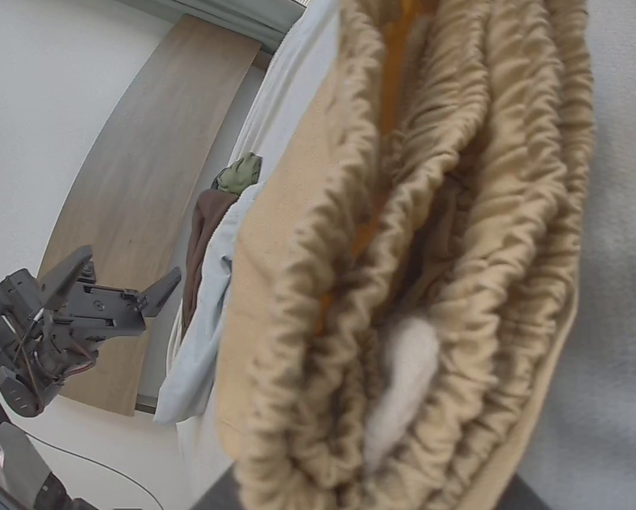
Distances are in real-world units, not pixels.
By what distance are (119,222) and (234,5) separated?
94.0cm

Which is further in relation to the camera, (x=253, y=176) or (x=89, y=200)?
(x=89, y=200)

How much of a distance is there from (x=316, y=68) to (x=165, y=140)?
2.646ft

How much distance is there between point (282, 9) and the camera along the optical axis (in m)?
0.999

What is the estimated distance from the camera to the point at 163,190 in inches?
37.98

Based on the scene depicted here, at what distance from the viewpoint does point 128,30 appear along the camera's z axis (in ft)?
3.286

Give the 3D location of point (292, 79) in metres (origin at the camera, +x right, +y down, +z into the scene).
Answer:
(-0.058, -0.334, 0.531)

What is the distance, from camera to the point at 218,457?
0.308 m

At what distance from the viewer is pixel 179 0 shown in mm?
967

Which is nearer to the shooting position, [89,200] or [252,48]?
[89,200]

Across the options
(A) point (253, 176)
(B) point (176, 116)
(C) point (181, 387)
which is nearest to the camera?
(C) point (181, 387)

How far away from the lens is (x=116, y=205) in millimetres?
901

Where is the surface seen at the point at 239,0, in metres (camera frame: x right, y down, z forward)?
(-0.358, -0.994, 0.962)

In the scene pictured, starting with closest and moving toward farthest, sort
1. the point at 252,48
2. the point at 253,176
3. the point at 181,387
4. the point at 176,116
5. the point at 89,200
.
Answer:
the point at 181,387, the point at 253,176, the point at 89,200, the point at 176,116, the point at 252,48

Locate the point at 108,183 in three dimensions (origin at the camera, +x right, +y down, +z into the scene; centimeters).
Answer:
(-69.7, -21.0, 89.8)

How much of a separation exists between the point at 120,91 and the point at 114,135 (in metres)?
0.218

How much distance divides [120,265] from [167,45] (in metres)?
0.876

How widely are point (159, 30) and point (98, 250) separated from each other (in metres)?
0.967

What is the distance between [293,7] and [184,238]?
0.986 m

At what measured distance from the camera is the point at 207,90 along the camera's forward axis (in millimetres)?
1065

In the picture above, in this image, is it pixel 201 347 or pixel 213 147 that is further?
pixel 213 147

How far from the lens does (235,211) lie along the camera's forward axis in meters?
0.457

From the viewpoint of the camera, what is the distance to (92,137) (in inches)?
35.98
